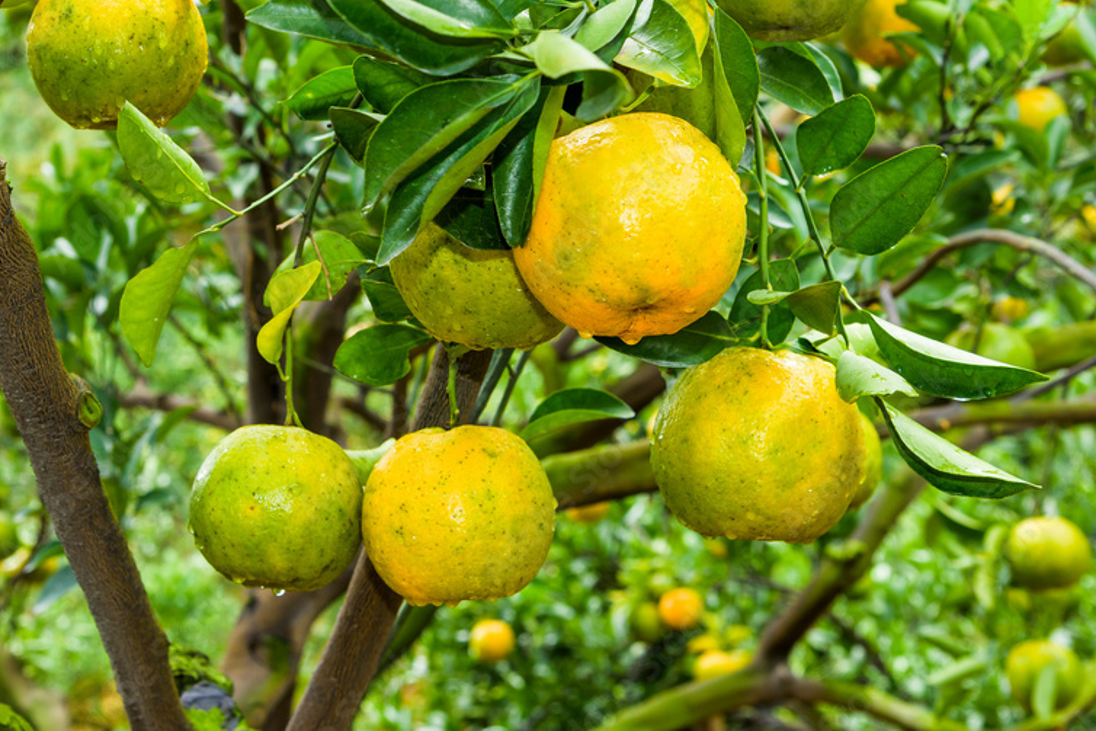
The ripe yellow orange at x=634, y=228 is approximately 0.07 metres in width.
